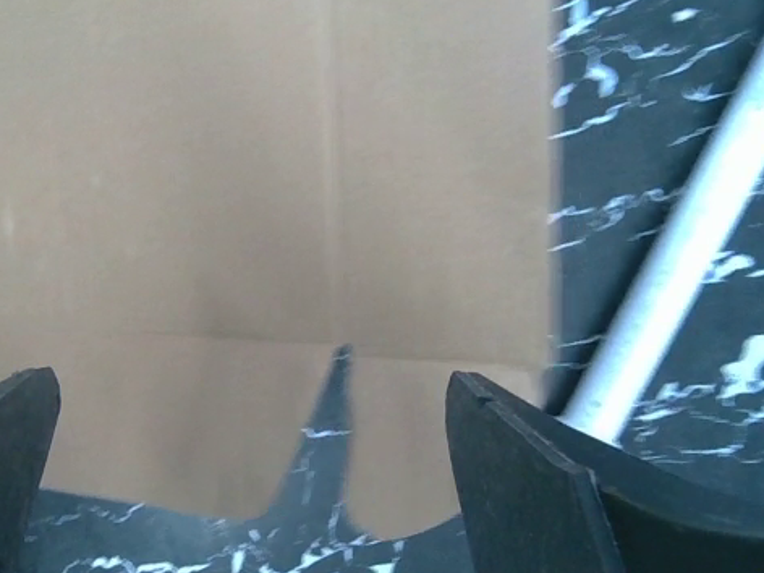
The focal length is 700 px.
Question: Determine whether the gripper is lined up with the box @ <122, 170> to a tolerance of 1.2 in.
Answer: No.

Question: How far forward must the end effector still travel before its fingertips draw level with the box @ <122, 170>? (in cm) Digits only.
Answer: 10.8

